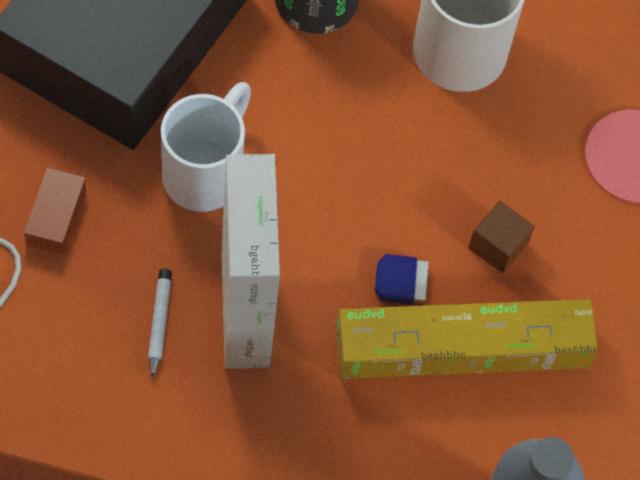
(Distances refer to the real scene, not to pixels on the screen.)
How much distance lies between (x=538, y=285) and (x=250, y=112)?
0.285 meters

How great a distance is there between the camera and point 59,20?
1.658 metres

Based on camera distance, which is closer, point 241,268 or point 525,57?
point 241,268

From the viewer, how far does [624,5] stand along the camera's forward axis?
5.869ft

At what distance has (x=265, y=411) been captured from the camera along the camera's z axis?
1.608 m

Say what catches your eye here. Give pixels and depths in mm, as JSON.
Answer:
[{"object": "box", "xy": [465, 338], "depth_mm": 1604}, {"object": "pen", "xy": [159, 319], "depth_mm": 1624}]

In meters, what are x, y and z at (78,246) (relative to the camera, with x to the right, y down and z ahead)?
(-0.198, 0.005, 1.658)

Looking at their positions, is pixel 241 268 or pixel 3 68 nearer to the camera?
pixel 241 268

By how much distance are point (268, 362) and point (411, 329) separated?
0.384ft

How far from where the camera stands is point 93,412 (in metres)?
1.599

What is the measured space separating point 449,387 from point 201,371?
200mm

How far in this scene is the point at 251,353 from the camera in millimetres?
1593

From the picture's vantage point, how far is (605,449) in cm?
161.2

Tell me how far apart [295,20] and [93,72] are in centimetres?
19.9

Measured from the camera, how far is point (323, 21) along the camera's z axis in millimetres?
1734

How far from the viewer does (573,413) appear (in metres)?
1.624

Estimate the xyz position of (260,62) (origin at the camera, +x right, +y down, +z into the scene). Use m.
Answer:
(-0.051, -0.153, 1.742)

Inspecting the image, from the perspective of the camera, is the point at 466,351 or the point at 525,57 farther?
the point at 525,57
